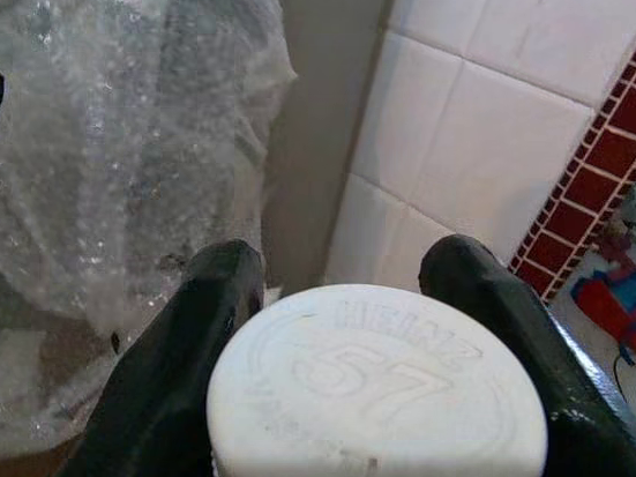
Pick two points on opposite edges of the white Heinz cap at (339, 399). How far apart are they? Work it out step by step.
True size ≈ 4.0 cm
Endpoints: (208, 399), (538, 399)
Apparent size = 538 − 208 = 330 px
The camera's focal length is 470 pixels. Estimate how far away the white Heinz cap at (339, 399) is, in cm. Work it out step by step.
Depth = focal length × true size ÷ apparent size = 470 × 4.0 ÷ 330 = 5.7 cm
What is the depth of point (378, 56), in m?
0.670
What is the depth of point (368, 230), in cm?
78.3
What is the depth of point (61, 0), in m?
0.226
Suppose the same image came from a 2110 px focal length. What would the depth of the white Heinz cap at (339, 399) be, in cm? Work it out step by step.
Depth = focal length × true size ÷ apparent size = 2110 × 4.0 ÷ 330 = 25.6 cm
